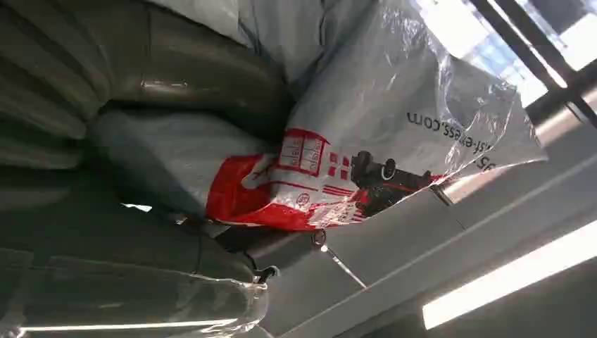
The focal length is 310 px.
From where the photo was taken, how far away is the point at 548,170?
90.34 inches
